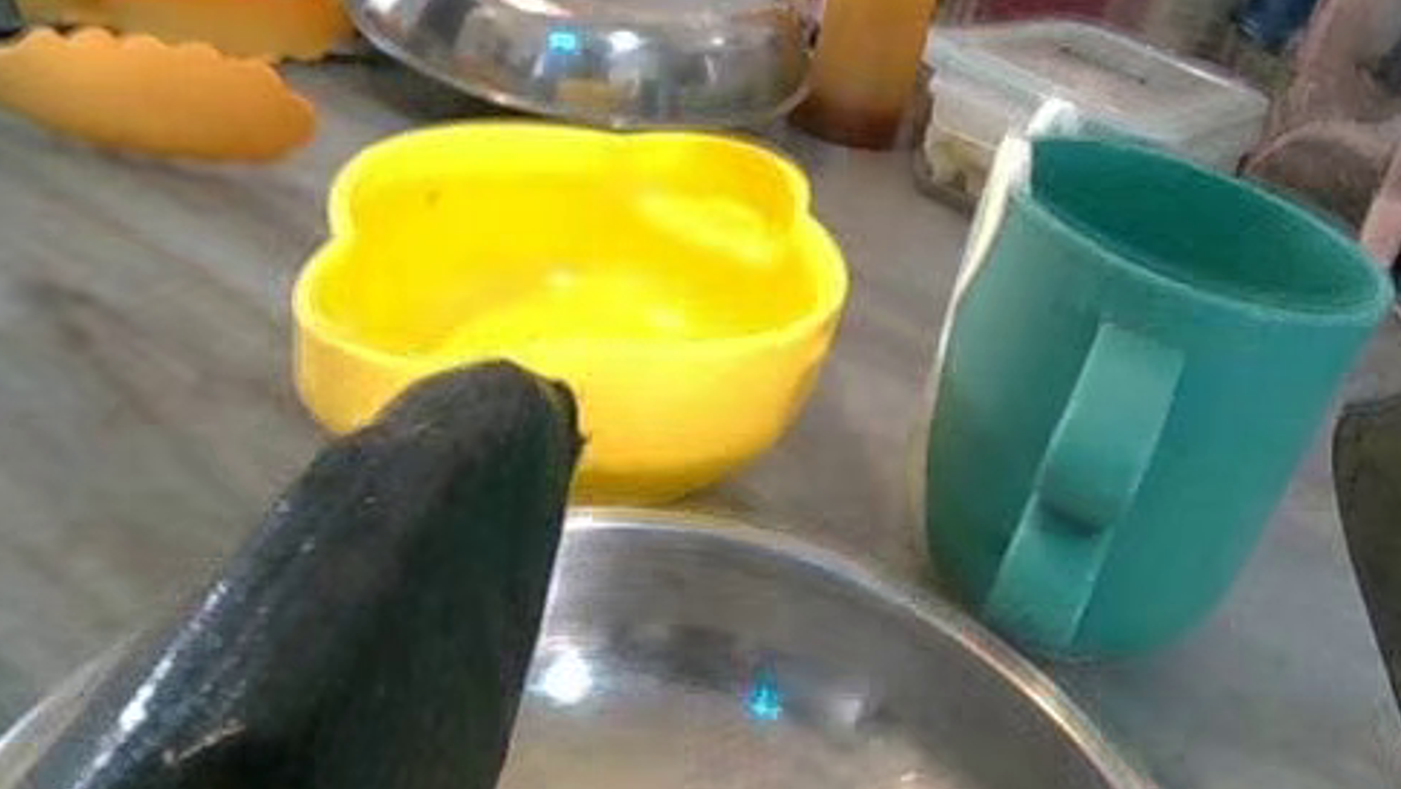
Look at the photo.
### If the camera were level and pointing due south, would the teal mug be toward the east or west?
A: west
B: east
A: west

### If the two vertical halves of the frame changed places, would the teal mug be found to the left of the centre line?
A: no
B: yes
B: yes

